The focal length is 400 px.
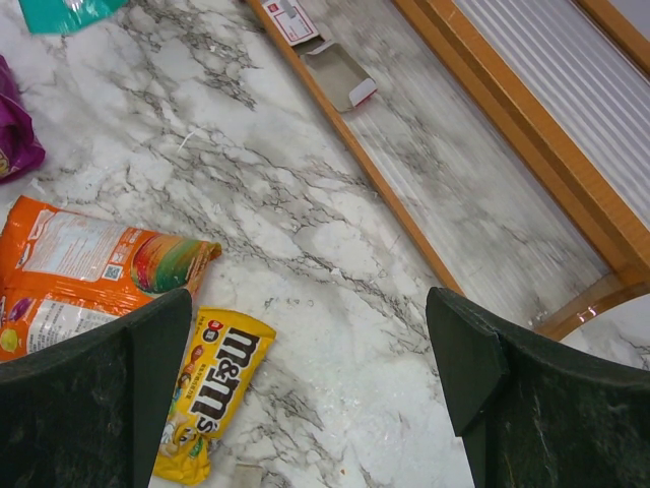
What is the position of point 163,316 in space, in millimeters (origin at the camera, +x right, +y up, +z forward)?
(-50, -21, 121)

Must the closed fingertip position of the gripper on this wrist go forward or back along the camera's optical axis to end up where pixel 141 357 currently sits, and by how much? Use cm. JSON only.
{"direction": "back", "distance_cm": 4.2}

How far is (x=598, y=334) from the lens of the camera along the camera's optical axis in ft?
1.242

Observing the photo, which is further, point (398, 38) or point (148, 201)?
point (398, 38)

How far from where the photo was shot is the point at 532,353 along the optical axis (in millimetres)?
83

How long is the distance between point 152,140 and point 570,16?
368mm

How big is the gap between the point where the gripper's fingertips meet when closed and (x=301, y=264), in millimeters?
211

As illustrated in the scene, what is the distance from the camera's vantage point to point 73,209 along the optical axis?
0.344 metres

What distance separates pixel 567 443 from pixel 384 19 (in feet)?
1.708

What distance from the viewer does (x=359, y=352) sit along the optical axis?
1.113 ft

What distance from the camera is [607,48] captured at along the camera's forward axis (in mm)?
294

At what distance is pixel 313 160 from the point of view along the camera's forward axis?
39.9 cm

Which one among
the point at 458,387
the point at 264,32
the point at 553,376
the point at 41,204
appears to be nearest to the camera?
the point at 553,376

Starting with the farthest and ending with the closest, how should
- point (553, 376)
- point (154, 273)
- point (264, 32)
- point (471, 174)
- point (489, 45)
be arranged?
1. point (264, 32)
2. point (471, 174)
3. point (154, 273)
4. point (489, 45)
5. point (553, 376)

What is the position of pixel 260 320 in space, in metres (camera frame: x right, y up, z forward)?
(-0.053, -0.060, 0.322)

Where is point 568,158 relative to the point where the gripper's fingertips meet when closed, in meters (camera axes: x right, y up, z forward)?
(0.155, 0.072, 0.094)

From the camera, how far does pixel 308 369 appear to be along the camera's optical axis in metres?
0.328

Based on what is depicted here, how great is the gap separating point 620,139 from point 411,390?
23.9cm

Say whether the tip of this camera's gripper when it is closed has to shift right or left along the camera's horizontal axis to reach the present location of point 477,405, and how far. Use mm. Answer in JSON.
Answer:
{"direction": "right", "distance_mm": 46}

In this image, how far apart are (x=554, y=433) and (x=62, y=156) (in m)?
0.420

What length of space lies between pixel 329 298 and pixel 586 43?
27.9 centimetres

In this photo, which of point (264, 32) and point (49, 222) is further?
point (264, 32)

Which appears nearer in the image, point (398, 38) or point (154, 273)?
point (154, 273)

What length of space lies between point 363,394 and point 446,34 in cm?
27.8

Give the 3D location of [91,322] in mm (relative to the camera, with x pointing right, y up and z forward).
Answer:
(-165, -54, 279)

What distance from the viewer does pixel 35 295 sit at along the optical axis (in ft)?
0.924

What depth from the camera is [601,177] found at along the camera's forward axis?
0.242 m
